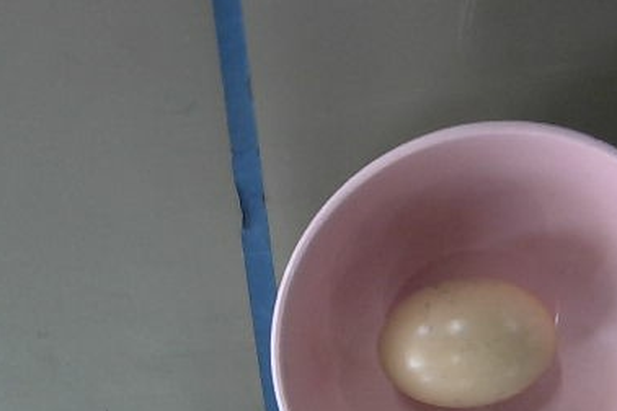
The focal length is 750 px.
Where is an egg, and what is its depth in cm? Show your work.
Position in the image: (464, 343)
Endpoints: (379, 343), (555, 343)
Apparent span = 555 − 379 = 176 px
True span ≈ 5.8 cm
Depth = focal length × true span / apparent span = 750 × 5.8 / 176 = 24.7 cm
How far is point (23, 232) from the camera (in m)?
0.274
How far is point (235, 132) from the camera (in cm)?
26.6
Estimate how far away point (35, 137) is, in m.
0.268
